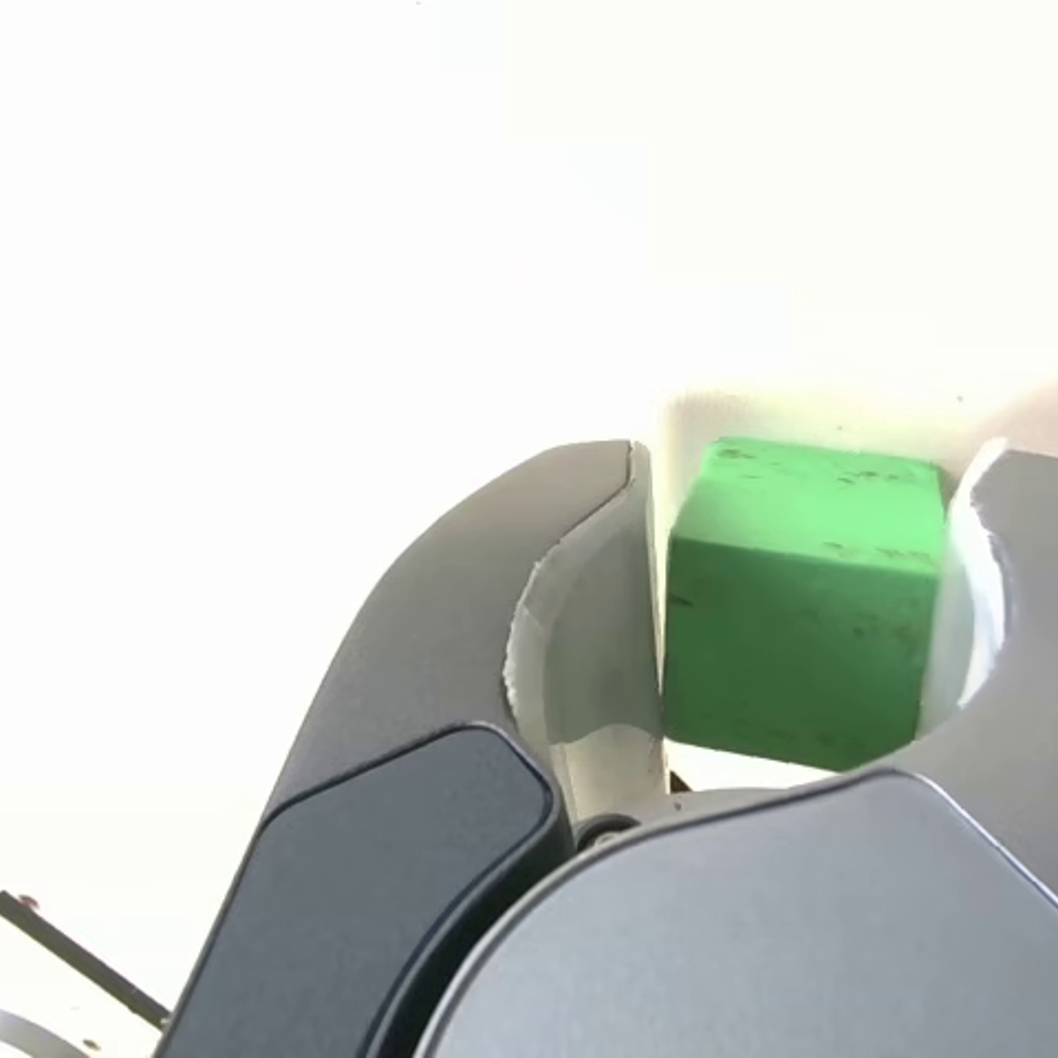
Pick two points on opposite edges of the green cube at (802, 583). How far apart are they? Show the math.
True span ≈ 5.2 cm
Opposite edges: (779, 758), (820, 448)
Span in pixels = √((820 − 779)² + (758 − 448)²) = 313 px
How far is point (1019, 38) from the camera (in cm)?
11.7
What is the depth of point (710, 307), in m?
0.15
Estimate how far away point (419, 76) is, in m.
0.14
